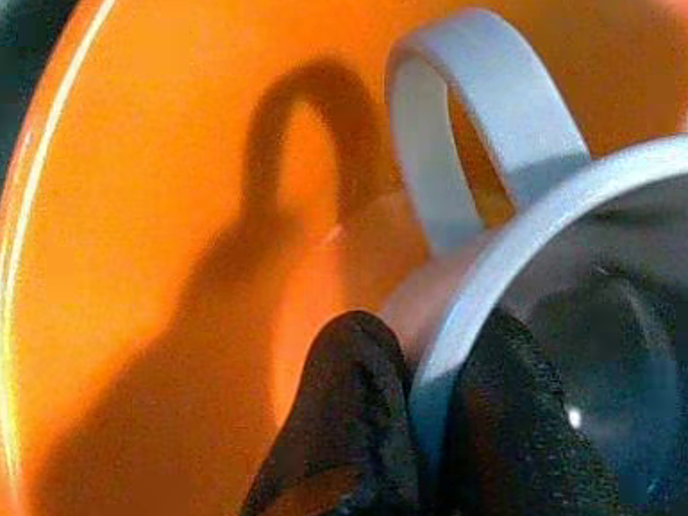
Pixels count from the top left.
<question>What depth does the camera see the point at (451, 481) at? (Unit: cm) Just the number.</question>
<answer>7.1</answer>
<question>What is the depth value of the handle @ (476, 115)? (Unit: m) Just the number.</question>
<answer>0.095</answer>
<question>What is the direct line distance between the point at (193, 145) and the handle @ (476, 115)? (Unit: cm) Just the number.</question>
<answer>5.7</answer>
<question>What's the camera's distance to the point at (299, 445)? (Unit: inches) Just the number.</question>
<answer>2.7</answer>
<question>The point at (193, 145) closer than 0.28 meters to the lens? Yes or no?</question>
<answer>yes</answer>
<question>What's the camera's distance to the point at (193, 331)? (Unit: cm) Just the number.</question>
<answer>14.2</answer>
